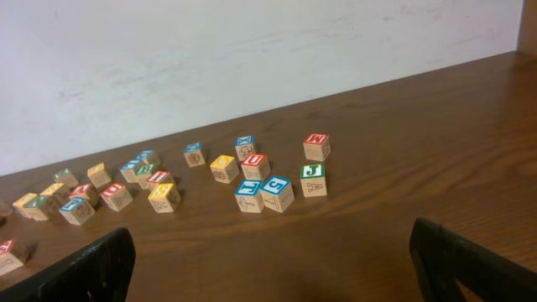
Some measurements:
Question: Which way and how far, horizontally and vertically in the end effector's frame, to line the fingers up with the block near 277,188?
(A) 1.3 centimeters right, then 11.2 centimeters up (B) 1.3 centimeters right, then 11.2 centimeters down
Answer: B

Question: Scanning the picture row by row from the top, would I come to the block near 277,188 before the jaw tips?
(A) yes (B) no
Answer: A

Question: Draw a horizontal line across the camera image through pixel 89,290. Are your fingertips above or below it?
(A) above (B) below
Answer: A

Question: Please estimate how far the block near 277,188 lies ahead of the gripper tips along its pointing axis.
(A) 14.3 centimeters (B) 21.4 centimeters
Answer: B

